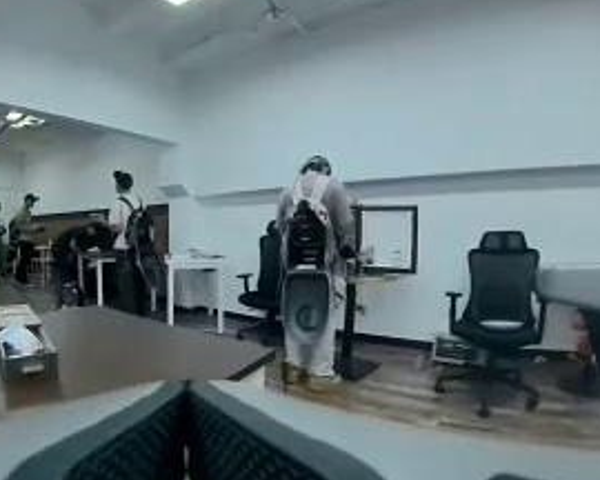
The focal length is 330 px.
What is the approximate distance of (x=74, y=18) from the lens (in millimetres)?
2370

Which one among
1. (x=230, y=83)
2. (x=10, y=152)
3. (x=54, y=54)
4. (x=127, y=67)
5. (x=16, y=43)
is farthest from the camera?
(x=10, y=152)

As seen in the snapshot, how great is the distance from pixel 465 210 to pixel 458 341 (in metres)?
1.044

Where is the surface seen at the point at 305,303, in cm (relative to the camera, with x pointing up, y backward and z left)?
(-40.2, -217.9, -4.2)

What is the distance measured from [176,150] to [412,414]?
140.22 inches

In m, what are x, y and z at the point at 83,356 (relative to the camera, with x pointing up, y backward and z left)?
(-0.304, -0.683, 0.511)

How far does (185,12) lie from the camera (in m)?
2.905

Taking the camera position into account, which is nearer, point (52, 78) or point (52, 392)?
point (52, 392)

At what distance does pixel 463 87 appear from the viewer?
2.713 meters

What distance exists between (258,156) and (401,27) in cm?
188.1

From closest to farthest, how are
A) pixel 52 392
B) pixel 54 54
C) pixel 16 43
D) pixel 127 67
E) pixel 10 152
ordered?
pixel 52 392
pixel 16 43
pixel 54 54
pixel 127 67
pixel 10 152

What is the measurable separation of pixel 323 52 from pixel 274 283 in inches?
93.36

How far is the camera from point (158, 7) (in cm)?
273.9

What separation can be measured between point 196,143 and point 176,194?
71.1cm

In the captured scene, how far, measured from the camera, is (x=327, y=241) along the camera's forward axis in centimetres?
214.7

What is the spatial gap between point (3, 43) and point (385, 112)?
135.86 inches

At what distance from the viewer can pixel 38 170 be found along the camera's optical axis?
178.32 inches

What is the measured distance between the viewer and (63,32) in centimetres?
228.8

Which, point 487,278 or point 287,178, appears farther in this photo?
point 287,178

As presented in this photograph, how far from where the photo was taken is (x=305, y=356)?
2276 mm

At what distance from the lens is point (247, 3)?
2.892 metres

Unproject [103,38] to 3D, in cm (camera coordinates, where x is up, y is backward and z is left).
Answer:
(214.5, -270.9, 191.6)
